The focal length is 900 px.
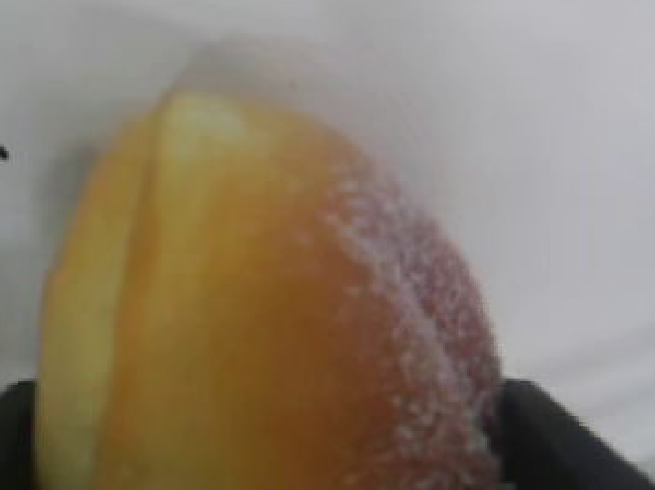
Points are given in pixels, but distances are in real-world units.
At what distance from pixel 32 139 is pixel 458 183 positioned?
2.44 inches

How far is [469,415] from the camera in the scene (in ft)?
0.316

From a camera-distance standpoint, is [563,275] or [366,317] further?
[563,275]

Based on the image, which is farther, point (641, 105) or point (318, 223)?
point (641, 105)

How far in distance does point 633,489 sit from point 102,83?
0.264 feet

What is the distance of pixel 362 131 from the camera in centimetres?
13.0

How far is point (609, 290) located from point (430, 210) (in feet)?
0.111

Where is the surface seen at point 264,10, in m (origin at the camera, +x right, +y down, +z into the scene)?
(-0.008, -0.031, 0.119)

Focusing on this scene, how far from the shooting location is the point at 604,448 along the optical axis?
10.2 centimetres

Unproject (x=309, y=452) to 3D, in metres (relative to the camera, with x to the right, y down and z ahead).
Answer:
(-0.002, 0.019, 0.085)

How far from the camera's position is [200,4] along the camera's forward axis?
11.7 centimetres

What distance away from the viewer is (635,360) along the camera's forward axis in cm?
15.8

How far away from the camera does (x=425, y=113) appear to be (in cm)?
13.0

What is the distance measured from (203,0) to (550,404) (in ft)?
0.220

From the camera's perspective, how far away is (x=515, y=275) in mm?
146

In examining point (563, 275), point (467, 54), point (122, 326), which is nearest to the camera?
point (122, 326)

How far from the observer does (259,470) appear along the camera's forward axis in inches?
3.29

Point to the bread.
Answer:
(272,424)
